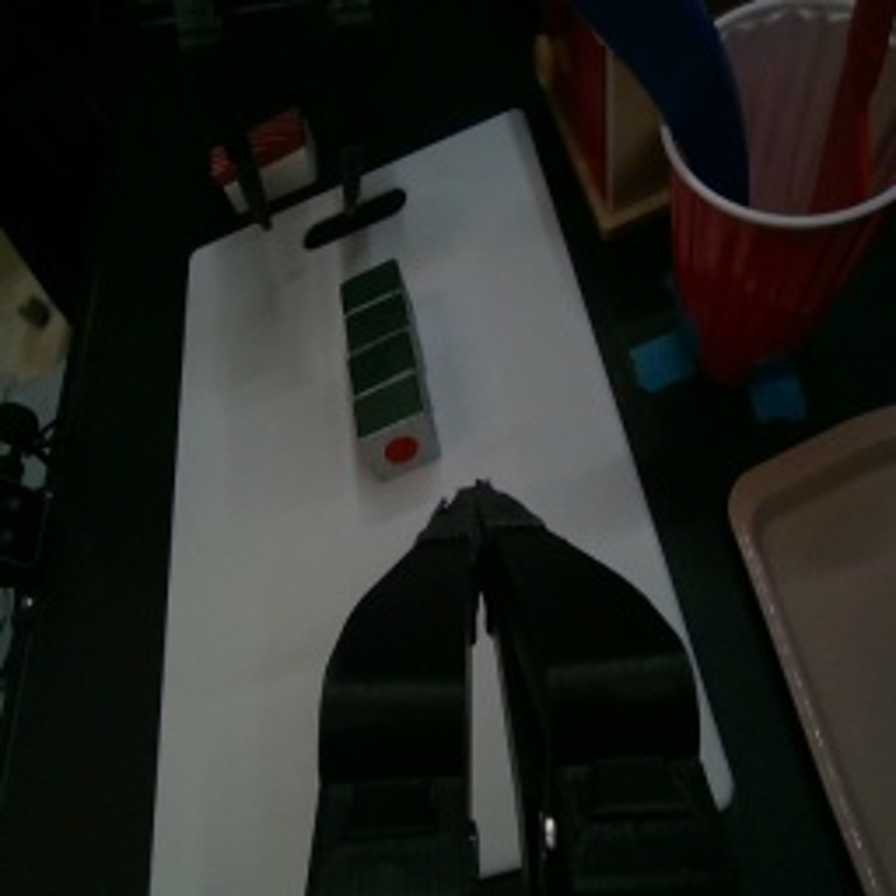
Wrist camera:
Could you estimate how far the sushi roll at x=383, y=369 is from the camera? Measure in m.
The camera is 0.28 m from the sushi roll at x=383, y=369.
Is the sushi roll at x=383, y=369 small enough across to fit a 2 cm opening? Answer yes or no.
no
